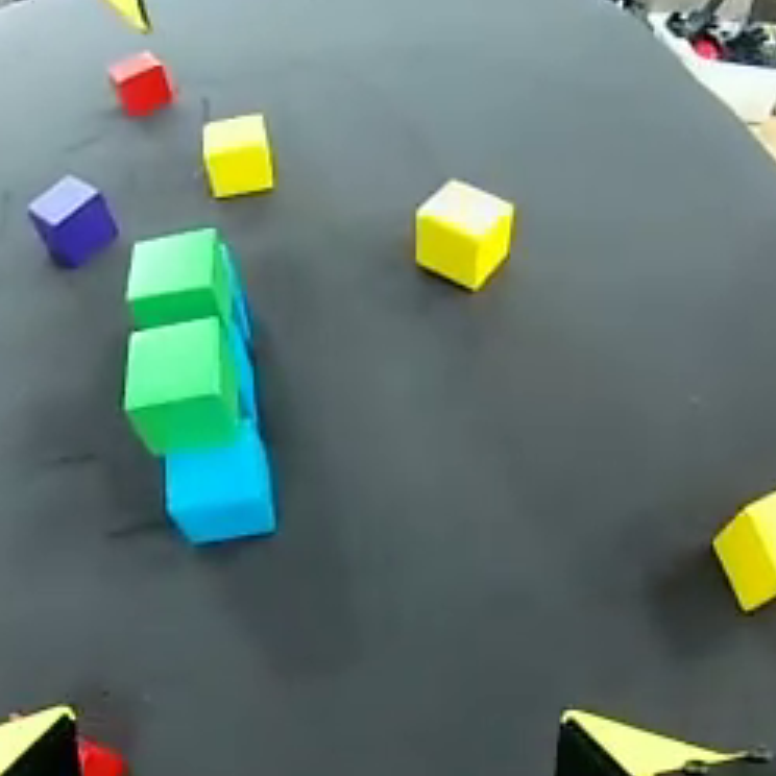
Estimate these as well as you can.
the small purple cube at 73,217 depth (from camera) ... 28 cm
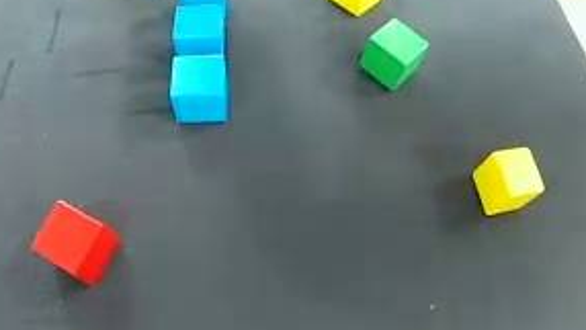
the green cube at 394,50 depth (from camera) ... 25 cm
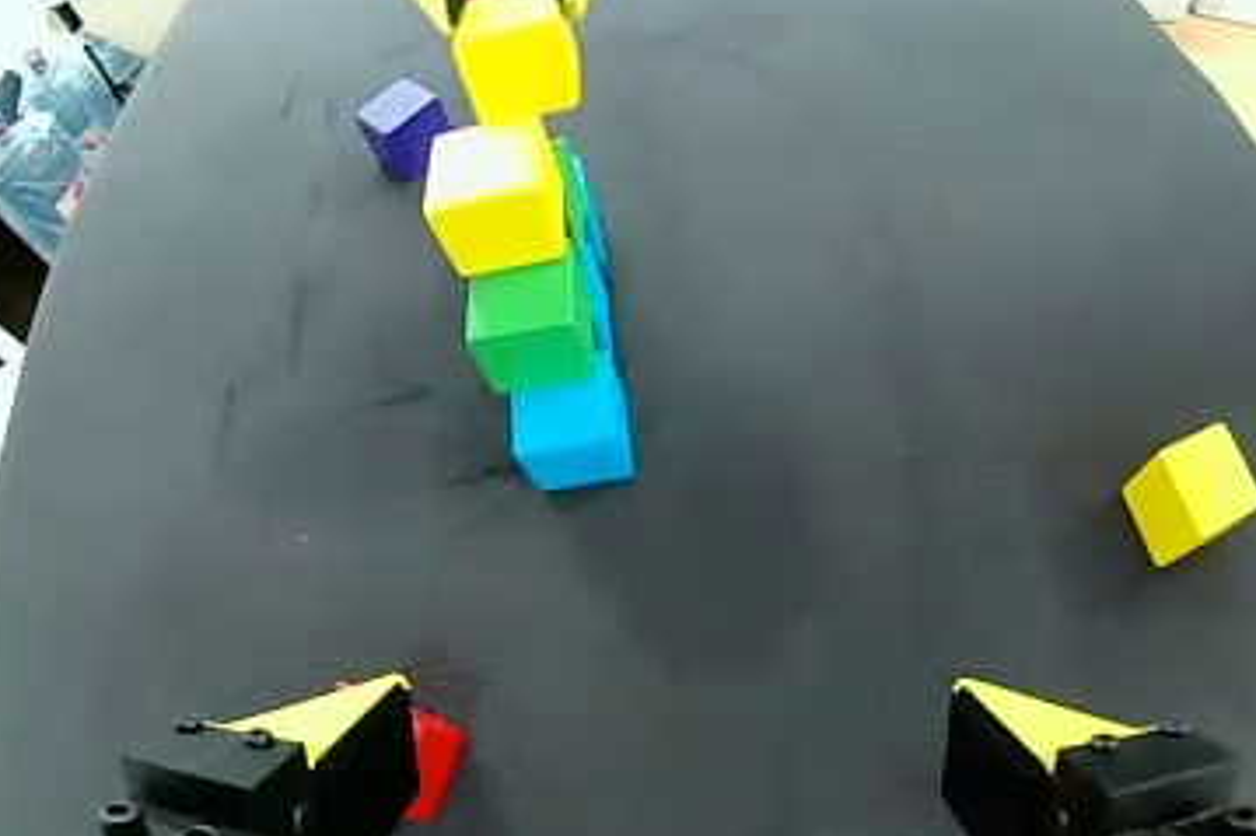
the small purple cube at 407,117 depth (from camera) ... 28 cm
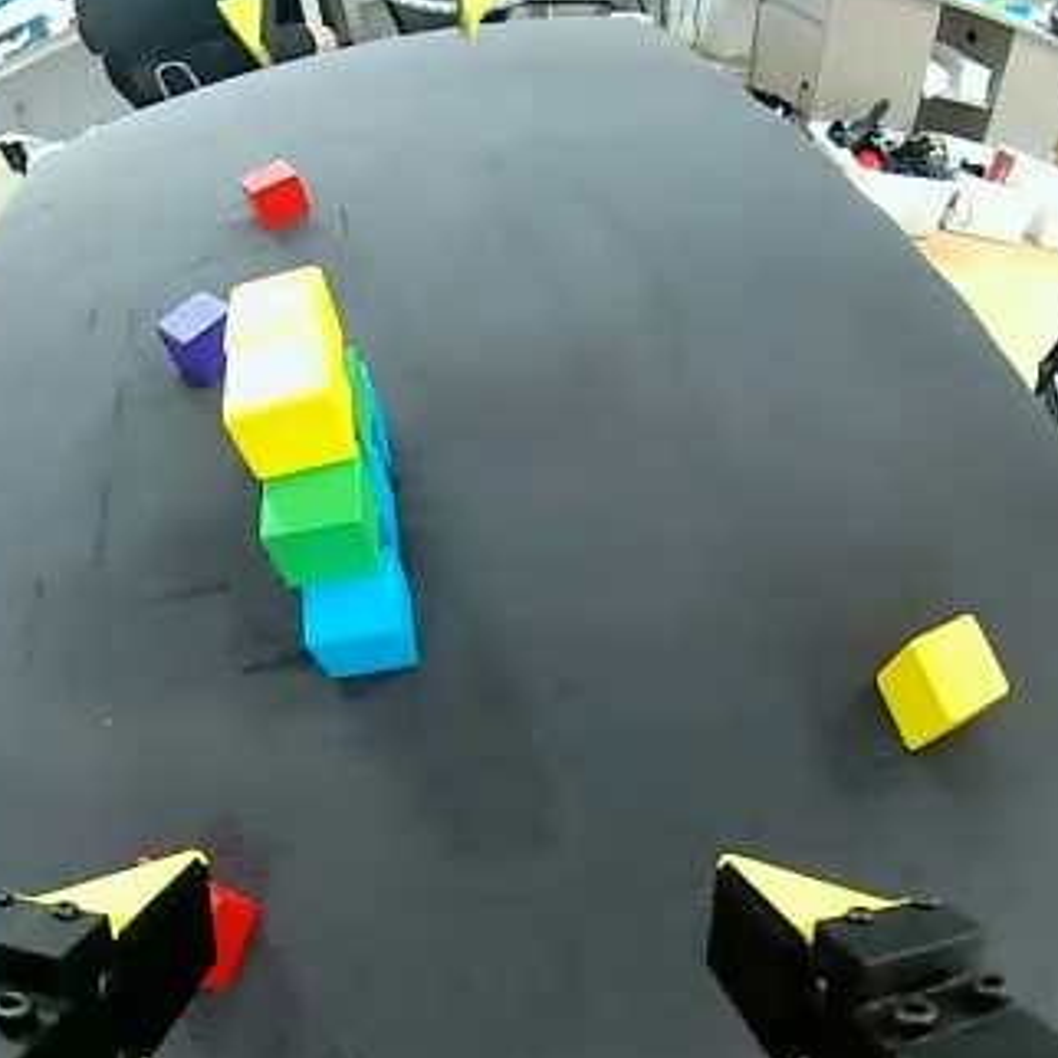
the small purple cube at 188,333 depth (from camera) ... 28 cm
